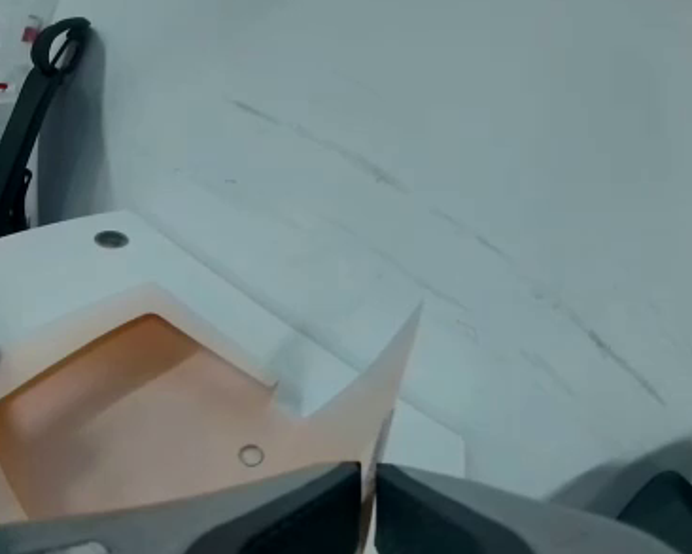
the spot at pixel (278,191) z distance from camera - 19.0 inches.
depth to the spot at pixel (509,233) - 15.1 inches.
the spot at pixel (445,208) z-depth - 16.0 inches.
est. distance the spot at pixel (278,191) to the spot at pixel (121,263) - 12.1 inches.
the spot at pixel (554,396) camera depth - 16.1 inches.
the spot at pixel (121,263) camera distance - 17.7 inches.
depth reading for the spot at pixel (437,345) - 18.1 inches.
